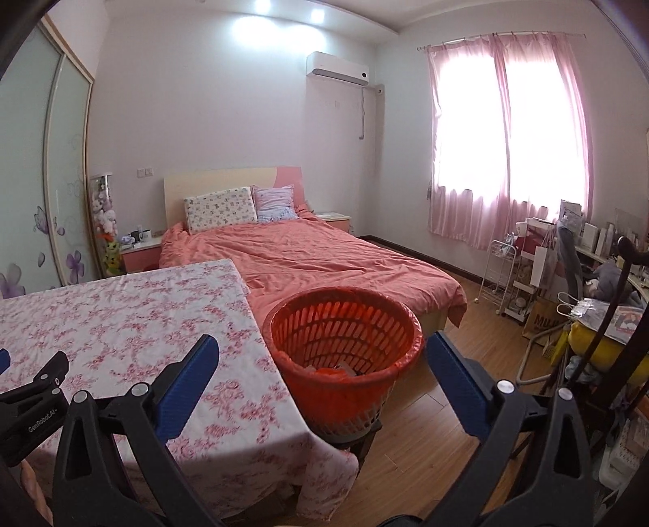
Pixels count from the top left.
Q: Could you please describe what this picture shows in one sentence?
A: A bedroom with a bed, a cloth-covered surface, a plastic basket, a curtained window and a cluttered area on the right, seen past black gripper jaws with blue pads.
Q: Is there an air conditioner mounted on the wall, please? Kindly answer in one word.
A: Yes
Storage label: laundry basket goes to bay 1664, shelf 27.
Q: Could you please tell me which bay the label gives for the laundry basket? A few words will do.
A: Bay 1664
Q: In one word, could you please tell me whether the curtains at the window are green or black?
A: Pink
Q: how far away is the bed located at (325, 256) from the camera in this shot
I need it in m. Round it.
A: 1.5 metres
